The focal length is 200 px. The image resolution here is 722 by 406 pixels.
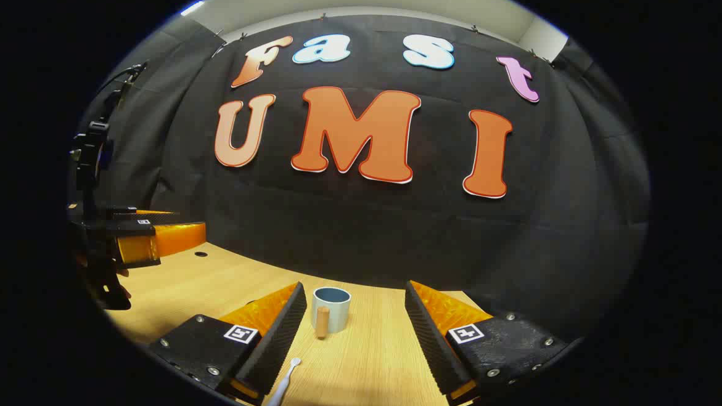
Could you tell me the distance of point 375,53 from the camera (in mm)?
556

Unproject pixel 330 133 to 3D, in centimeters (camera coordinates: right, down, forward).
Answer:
(-9.8, -25.9, 61.1)

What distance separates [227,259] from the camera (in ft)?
2.20

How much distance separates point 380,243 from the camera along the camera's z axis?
640mm

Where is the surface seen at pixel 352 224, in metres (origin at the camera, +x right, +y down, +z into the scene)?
(-0.026, 0.081, 0.645)

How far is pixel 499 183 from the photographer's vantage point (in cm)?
54.7

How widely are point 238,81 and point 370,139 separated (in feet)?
2.65

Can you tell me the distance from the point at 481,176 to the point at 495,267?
0.39 m

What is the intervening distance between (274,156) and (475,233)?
30.52 inches

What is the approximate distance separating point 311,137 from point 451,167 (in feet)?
1.55

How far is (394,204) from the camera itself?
615 mm

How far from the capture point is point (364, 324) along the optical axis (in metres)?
0.44

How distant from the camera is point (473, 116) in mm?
532

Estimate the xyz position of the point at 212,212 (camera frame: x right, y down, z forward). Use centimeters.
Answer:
(-70.8, 5.7, 74.9)

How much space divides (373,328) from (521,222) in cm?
63.9

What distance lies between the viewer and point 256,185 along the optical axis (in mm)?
684

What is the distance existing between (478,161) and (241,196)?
0.90m

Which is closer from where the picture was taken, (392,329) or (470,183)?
(392,329)

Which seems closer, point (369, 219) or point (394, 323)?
point (394, 323)

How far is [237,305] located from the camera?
1.262ft

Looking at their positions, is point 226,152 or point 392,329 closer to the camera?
point 392,329
